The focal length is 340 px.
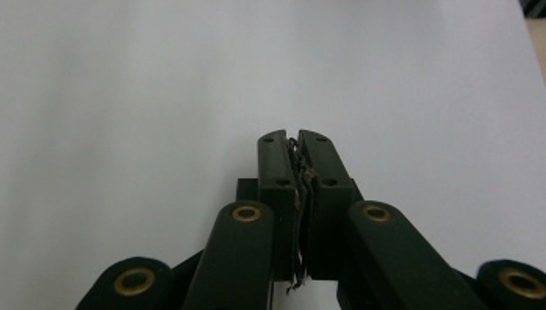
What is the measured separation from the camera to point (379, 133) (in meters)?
0.13

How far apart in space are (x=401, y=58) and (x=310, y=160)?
86 millimetres

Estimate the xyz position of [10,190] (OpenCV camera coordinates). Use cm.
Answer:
(-8.8, 1.2, 11.0)

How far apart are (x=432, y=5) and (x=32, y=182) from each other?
7.10 inches

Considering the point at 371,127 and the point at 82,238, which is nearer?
the point at 82,238

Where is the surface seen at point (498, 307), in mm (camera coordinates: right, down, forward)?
(35, 24, 55)

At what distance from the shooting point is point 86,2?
0.14 m

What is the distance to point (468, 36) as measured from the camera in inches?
6.05

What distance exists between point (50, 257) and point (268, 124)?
0.277 ft

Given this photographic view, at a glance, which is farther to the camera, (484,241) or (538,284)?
(484,241)

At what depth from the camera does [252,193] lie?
0.09 meters

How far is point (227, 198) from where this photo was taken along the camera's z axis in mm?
117

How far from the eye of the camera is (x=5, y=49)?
0.13 metres

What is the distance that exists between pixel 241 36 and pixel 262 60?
0.047 ft

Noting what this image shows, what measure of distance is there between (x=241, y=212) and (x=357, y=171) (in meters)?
0.07

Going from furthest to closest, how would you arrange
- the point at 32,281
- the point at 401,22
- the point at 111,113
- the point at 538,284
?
the point at 401,22 → the point at 111,113 → the point at 32,281 → the point at 538,284

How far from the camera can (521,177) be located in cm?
13.2

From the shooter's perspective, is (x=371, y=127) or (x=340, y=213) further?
(x=371, y=127)

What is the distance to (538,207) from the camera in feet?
0.42

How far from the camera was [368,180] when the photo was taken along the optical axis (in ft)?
0.41

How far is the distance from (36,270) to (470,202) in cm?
14.8

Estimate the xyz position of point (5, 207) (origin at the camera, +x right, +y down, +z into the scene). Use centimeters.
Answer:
(-8.8, 1.7, 10.8)

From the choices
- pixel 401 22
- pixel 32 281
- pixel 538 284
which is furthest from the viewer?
pixel 401 22
